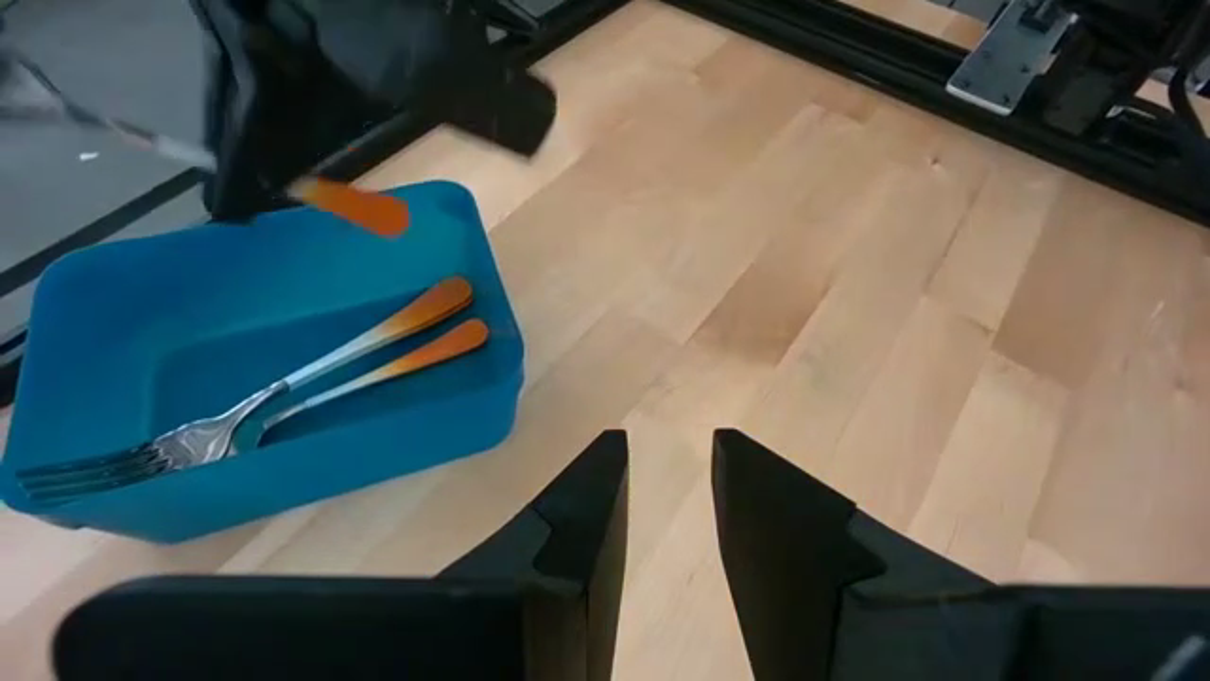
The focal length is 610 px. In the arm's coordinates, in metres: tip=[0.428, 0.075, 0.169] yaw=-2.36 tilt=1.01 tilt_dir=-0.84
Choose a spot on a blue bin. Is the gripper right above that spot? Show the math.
Blue bin: at (182, 314)
Going straight down, the gripper lands at: (602, 656)
Gap right in the picture ≈ -0.210 m
Gap up in the picture ≈ 0.142 m
Picture right, in the arm's axes = (cos(yaw), sin(yaw)) = (cos(-2.36), sin(-2.36)) = (-0.710, -0.704)
Picture up, in the arm's axes = (-sin(yaw), cos(yaw)) = (0.704, -0.710)
Move = gap right · picture right + gap up · picture up = -0.210 · (-0.710, -0.704) + 0.142 · (0.704, -0.710) = (0.249, 0.047) m
New position = tip + move = (0.428, 0.075) + (0.249, 0.047) = (0.677, 0.122) m
Length of the move = √(0.249² + 0.047²) = 0.253 m
Lined up (within 0.02 m)? 0.253 ≥ 0.02, so no
